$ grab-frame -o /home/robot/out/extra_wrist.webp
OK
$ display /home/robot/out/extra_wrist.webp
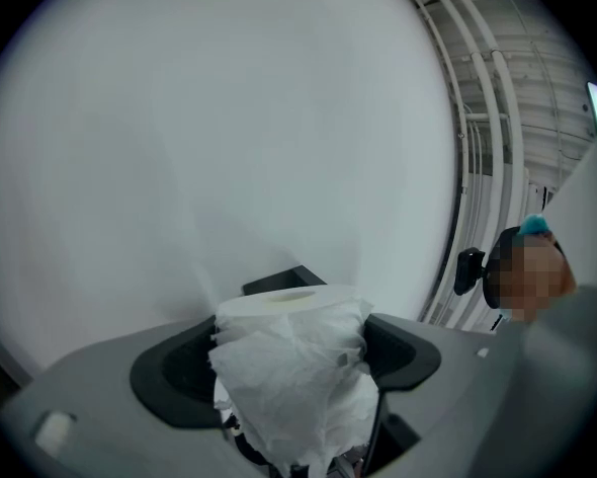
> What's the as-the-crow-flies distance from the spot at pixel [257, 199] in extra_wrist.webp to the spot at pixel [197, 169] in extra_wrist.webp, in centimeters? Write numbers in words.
eight centimetres
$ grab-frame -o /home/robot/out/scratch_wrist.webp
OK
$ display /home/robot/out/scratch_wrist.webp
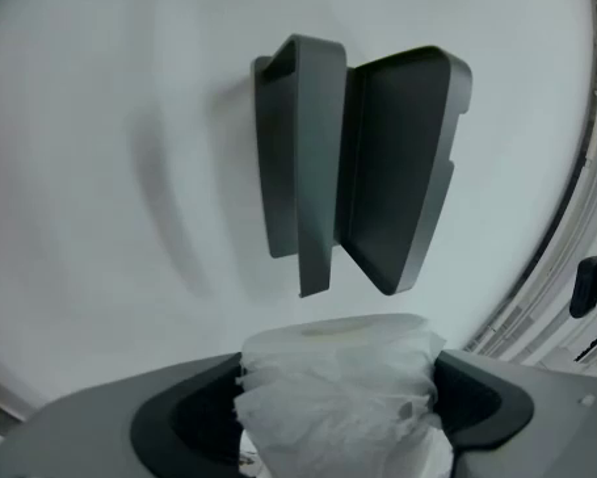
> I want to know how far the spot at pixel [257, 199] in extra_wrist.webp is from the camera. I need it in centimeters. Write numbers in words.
nineteen centimetres
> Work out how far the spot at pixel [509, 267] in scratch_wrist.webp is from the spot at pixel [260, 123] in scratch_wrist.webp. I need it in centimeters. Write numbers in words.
one hundred twelve centimetres
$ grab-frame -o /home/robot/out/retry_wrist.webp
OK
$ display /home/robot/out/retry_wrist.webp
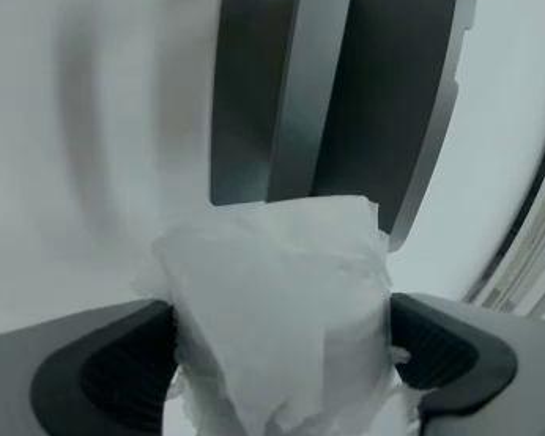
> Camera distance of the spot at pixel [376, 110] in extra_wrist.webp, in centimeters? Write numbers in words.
twenty-five centimetres
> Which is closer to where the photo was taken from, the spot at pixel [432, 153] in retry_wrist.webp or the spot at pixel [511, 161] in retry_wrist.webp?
the spot at pixel [432, 153] in retry_wrist.webp
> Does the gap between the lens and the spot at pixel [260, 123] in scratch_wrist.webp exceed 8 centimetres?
yep
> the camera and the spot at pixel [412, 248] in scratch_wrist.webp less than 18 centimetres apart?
yep
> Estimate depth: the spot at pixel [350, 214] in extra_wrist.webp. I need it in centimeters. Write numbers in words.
twenty-eight centimetres
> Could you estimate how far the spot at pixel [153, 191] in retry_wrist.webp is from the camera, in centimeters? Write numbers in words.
sixteen centimetres
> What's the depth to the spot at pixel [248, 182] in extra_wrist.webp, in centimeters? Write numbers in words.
eighteen centimetres
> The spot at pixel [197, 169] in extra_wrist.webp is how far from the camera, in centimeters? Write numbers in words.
fourteen centimetres
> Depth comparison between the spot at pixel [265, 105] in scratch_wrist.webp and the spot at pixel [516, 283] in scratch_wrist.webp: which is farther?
the spot at pixel [516, 283] in scratch_wrist.webp
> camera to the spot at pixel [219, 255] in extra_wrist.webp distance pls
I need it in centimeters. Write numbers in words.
eighteen centimetres
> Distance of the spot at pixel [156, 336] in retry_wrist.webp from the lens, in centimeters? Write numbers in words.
nine centimetres
